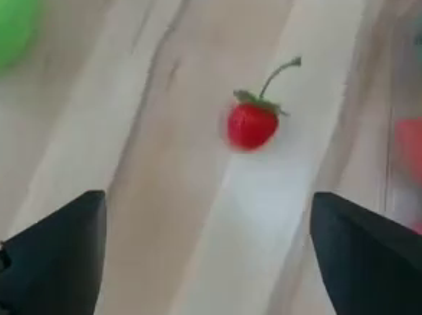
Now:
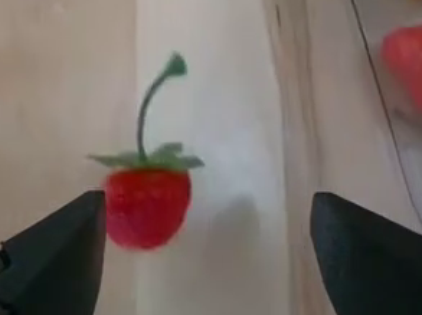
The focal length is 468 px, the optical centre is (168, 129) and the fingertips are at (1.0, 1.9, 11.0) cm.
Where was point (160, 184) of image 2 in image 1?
[263, 117]
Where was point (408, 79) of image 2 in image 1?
[406, 148]
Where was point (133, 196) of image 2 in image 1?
[248, 118]
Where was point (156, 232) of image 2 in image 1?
[250, 143]
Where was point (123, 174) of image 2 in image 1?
[247, 105]
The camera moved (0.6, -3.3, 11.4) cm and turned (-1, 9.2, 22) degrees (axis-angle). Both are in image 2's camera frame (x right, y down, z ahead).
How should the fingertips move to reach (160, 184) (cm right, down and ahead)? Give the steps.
In image 1: (263, 117)
Lens distortion: small
With the camera's turn undone = (263, 117) rotated by (1, -9.2, -22) degrees = (176, 89)
Shift in y = 89 - 184 = -95 px
Pixels from centre = 89 - 129 = -40 px
Depth = (focal length * move down - pixels from centre * move ahead) / shift = (468 * (-3.3) - (-40) * 11.4) / (-95) = (-1544.4 - (-456)) / (-95) = -1088.4 / (-95) = 11.5 cm
Right of the camera = (x - centre x) * depth / focal length = (160 - 168) * 11.5 / 468 = -0.2 cm
Down from the camera = (y - centre y) * depth / focal length = (184 - 129) * 11.5 / 468 = 1.4 cm
Offset = (right, down, depth) - fingertips = (-0.2, 1.4, 11.5) - (1.0, 1.9, 11.0) = (-1.2, -0.5, 0.5) cm
Would the fingertips close on that exact spot? maybe
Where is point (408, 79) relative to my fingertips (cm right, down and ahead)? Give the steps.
In image 1: (406, 148)
Lens distortion: small
With the camera's turn undone = (406, 148) rotated by (1, -9.2, -22) degrees = (309, 68)
Shift in x = 309 - 408 = -99 px
Pixels from centre = 309 - 168 = 141 px
Depth = (focal length * move right - pixels from centre * move ahead) / shift = (468 * 0.6 - 141 * 11.4) / (-99) = (280.8 - 1607.4) / (-99) = -1326.6 / (-99) = 13.4 cm
Right of the camera = (x - centre x) * depth / focal length = (408 - 168) * 13.4 / 468 = 6.9 cm
Down from the camera = (y - centre y) * depth / focal length = (79 - 129) * 13.4 / 468 = -1.4 cm
Offset = (right, down, depth) - fingertips = (6.9, -1.4, 13.4) - (1.0, 1.9, 11.0) = (5.9, -3.3, 2.4) cm
Would the fingertips close on that exact spot? no
